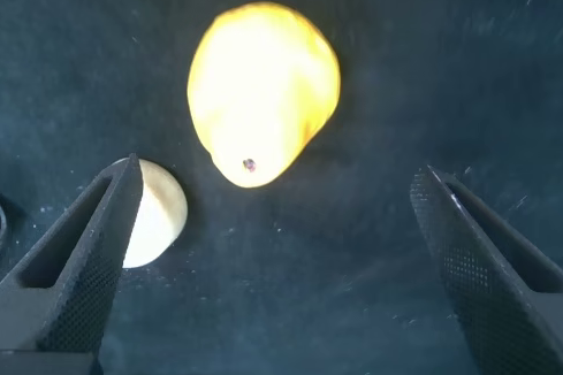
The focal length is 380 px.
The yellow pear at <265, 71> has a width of 59 mm.
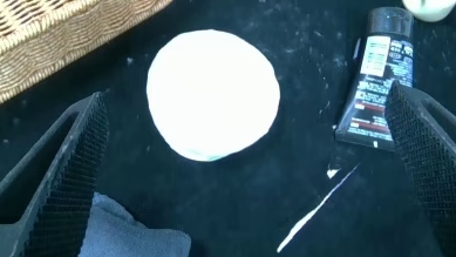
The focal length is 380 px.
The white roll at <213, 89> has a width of 105 mm.
